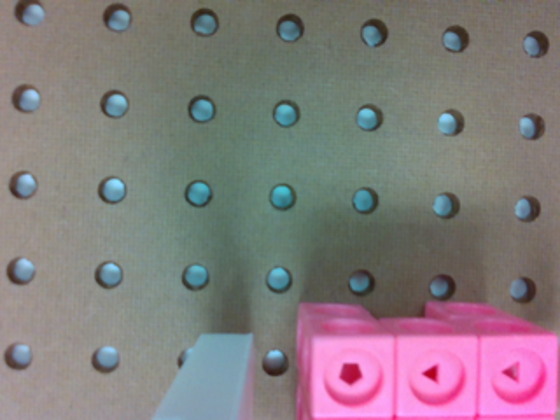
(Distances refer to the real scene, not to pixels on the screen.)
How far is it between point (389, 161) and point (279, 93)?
39 millimetres

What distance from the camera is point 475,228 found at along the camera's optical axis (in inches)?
6.55

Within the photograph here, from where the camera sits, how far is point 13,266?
0.159 metres

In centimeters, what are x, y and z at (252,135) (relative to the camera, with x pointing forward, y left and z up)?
(16.1, 0.9, 2.2)

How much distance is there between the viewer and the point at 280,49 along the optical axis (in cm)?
16.1

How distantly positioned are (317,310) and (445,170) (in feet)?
0.191

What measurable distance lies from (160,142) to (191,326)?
5.6 centimetres

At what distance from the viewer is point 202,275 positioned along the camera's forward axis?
16.4 centimetres

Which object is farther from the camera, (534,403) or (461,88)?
(461,88)

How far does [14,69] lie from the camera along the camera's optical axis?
0.516ft

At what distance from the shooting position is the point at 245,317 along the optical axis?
6.41 inches

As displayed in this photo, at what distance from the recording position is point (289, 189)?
0.537 feet

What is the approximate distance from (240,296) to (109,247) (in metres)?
0.042

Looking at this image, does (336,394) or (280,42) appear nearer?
(336,394)

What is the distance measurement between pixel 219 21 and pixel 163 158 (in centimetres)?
4.4

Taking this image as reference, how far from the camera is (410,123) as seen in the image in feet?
0.539

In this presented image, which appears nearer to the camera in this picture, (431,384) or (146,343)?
(431,384)

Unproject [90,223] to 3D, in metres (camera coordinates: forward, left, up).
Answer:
(0.159, 0.056, -0.004)

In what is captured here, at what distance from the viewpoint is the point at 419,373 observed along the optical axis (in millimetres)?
128

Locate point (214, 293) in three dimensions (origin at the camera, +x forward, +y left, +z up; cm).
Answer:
(16.2, 2.0, -2.5)
